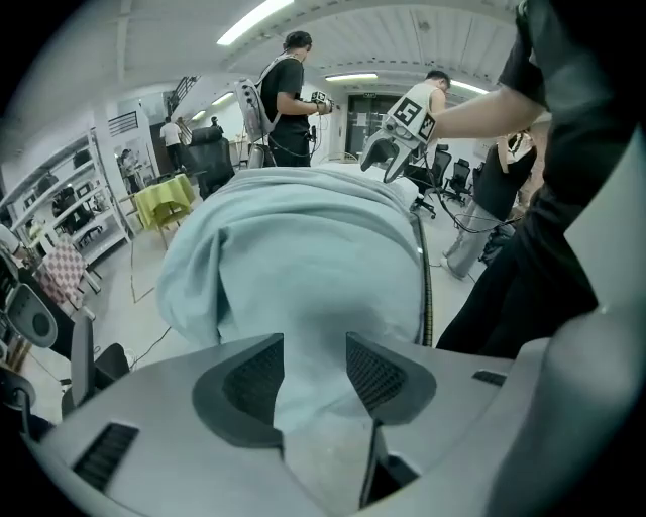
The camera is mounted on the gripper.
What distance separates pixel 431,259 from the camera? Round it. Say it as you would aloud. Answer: one hundred forty-eight centimetres
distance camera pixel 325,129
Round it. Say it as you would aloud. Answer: three hundred sixty-seven centimetres
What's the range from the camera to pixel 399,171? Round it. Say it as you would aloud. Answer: thirty centimetres
